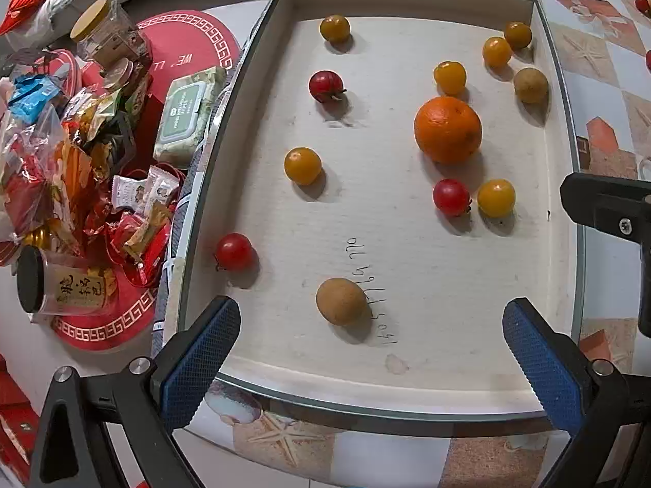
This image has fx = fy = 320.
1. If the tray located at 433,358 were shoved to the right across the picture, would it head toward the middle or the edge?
the edge
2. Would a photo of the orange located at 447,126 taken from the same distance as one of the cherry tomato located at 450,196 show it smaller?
no
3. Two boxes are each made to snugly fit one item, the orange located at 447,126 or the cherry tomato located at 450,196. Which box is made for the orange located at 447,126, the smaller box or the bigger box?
the bigger box
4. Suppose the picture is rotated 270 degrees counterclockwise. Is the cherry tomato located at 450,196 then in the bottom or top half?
bottom
